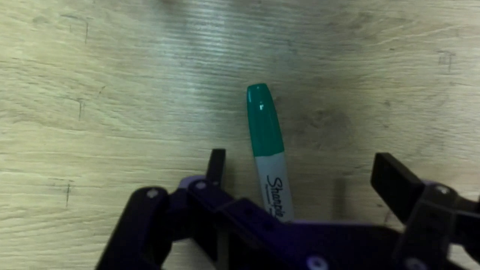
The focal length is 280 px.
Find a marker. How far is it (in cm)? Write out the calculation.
Location: (265, 133)
Edges: (254, 156), (284, 150)
Apparent size = √((284 − 254)² + (156 − 150)²) = 31 px
Actual size ≈ 2.2 cm
Distance from the camera = focal length × actual size / apparent size = 280 × 2.2 / 31 = 19.9 cm
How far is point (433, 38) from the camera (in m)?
0.215
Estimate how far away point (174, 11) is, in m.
0.206
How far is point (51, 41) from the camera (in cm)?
20.3
